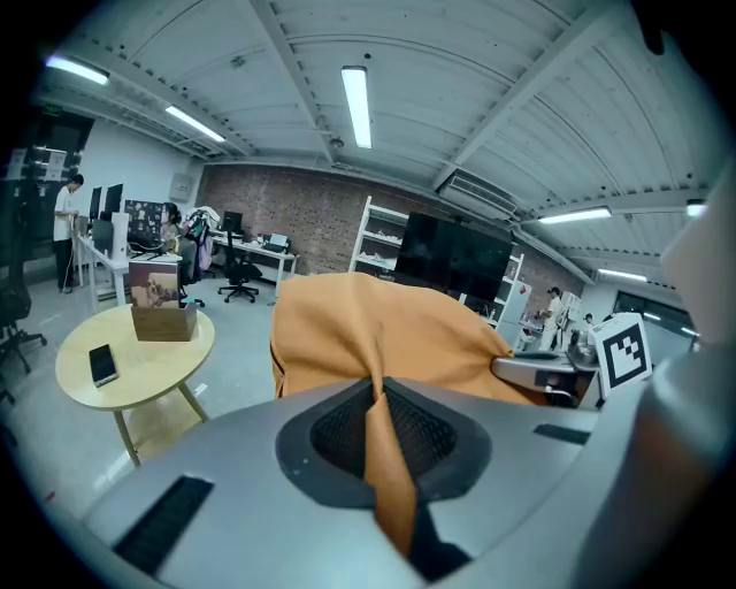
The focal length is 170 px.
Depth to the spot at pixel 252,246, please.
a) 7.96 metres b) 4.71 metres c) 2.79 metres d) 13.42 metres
c
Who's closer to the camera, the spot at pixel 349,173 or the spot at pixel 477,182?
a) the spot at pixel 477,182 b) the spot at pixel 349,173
a
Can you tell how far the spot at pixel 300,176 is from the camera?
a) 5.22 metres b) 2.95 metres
b
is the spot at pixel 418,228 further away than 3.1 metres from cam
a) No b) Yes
a
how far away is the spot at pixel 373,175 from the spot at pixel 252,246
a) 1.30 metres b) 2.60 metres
b
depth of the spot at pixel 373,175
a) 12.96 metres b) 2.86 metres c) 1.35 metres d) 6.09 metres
b
